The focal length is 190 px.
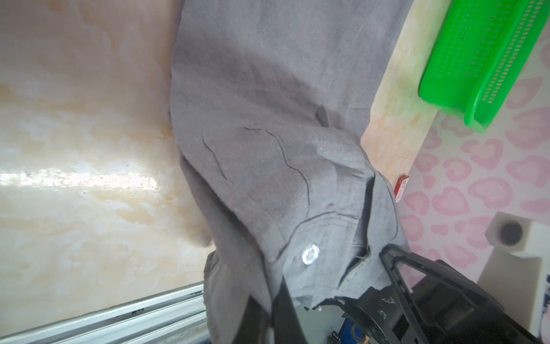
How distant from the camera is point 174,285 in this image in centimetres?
21.1

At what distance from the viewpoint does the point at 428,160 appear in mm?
566

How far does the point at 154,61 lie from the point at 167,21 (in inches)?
1.02

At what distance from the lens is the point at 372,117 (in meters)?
0.326

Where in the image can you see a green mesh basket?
(476, 59)

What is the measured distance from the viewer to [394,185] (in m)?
0.514

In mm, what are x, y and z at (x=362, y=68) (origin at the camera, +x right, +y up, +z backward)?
(122, 124, -248)

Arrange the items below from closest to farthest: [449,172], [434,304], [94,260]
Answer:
[94,260]
[434,304]
[449,172]

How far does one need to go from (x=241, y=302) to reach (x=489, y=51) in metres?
0.471

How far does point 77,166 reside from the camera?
13.0cm

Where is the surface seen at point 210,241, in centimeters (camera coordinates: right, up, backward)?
(-6.6, -7.4, -21.9)

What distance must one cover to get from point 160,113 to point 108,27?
53 mm

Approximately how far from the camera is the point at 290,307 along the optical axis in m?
0.069

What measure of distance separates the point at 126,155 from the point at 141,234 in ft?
0.226

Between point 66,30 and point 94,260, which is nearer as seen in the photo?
point 66,30

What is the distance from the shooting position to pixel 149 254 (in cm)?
18.2

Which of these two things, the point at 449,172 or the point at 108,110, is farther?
the point at 449,172

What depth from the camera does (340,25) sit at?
20.0cm
